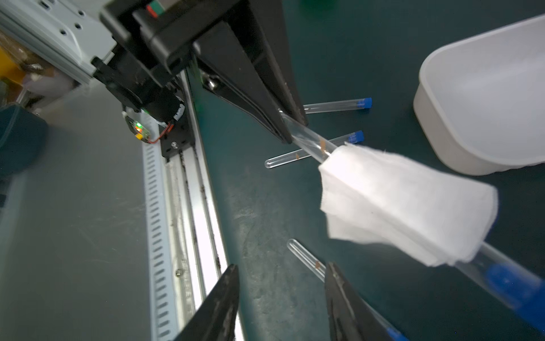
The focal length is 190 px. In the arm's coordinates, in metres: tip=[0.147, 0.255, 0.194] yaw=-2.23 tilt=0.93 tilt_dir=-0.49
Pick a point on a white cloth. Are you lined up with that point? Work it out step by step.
White cloth: at (402, 204)
Where the gripper would land if lowered vertically: (310, 269)
Gap right in the image ≈ 0.058 m
Gap up in the image ≈ 0.028 m
Image right, in the arm's axes = (cos(yaw), sin(yaw)) = (cos(-2.23), sin(-2.23)) = (-0.612, -0.790)
Image up, in the arm's axes = (-sin(yaw), cos(yaw)) = (0.790, -0.612)
Move = gap right * image right + gap up * image up = 0.058 * (-0.612, -0.790) + 0.028 * (0.790, -0.612) = (-0.013, -0.063) m
New position = tip + move = (0.147, 0.255) + (-0.013, -0.063) = (0.134, 0.192) m
Distance to move = sqrt((-0.013)^2 + (-0.063)^2) = 0.064 m
Lined up (within 0.02 m)? 0.064 >= 0.02, so no
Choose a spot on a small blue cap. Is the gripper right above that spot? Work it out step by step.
Small blue cap: at (356, 136)
Where the gripper would land if lowered vertically: (310, 269)
Gap right in the image ≈ 0.085 m
Gap up in the image ≈ 0.179 m
Image right, in the arm's axes = (cos(yaw), sin(yaw)) = (cos(-2.23), sin(-2.23)) = (-0.612, -0.790)
Image up, in the arm's axes = (-sin(yaw), cos(yaw)) = (0.790, -0.612)
Move = gap right * image right + gap up * image up = 0.085 * (-0.612, -0.790) + 0.179 * (0.790, -0.612) = (0.089, -0.177) m
New position = tip + move = (0.147, 0.255) + (0.089, -0.177) = (0.236, 0.078) m
Distance to move = sqrt(0.089^2 + (-0.177)^2) = 0.198 m
Lined up (within 0.02 m)? 0.198 >= 0.02, so no
